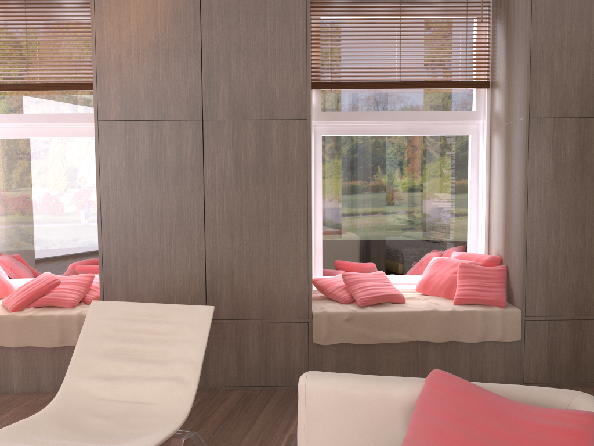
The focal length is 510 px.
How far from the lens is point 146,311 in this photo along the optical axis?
8.71 ft

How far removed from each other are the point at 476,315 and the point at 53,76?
11.5 feet

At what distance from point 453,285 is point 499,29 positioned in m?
1.91

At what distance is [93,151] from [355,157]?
2.07 m

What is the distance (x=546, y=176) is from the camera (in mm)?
3394

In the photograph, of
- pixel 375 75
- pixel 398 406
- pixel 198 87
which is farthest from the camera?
pixel 375 75

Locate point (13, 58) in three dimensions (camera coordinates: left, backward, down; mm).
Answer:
(2178, -3954, -1264)

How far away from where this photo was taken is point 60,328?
340 cm

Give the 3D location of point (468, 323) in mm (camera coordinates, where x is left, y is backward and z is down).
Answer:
(-1146, -3438, 673)

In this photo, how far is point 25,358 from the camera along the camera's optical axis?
135 inches

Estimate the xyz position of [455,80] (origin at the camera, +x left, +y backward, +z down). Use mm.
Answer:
(-1229, -3999, -1107)

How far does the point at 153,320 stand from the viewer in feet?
8.69

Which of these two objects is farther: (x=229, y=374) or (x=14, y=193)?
(x=14, y=193)

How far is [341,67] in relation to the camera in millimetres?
3913

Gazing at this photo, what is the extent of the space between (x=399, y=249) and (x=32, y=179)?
298 cm

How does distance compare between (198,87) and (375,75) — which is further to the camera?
(375,75)

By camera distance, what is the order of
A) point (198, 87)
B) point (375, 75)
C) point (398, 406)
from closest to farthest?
1. point (398, 406)
2. point (198, 87)
3. point (375, 75)

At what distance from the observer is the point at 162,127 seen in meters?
3.35

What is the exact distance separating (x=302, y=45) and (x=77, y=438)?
2.55 m

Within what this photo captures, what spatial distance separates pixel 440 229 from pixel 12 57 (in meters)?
3.55

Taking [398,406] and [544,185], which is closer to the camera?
[398,406]

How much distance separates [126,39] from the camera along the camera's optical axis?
10.9ft

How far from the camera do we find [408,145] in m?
4.09
